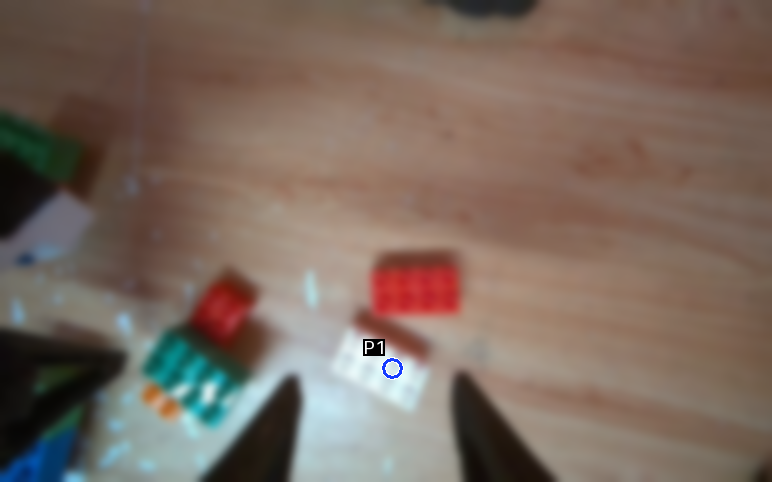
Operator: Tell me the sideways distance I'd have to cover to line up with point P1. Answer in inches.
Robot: 0.4 in to the right
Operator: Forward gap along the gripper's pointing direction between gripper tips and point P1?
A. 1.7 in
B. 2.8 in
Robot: B
